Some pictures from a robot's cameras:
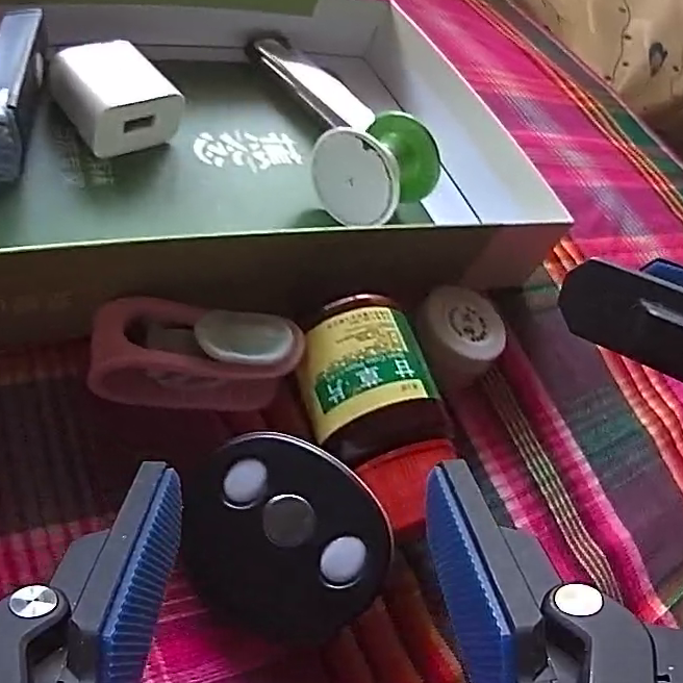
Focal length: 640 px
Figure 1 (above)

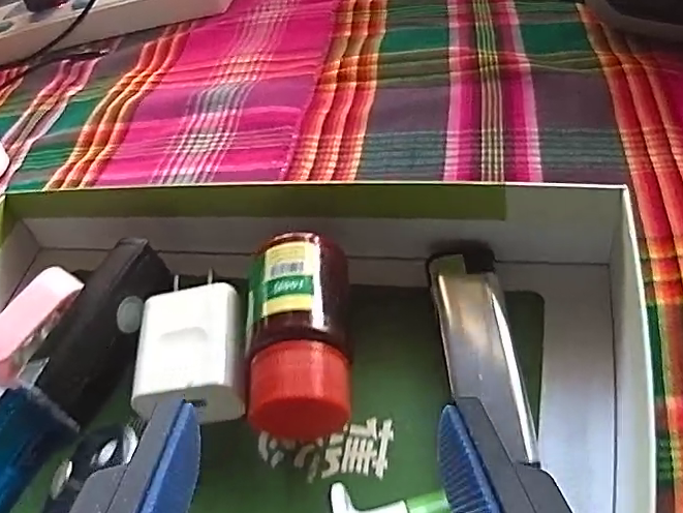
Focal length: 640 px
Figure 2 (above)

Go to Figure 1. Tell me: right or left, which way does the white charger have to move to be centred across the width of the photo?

right

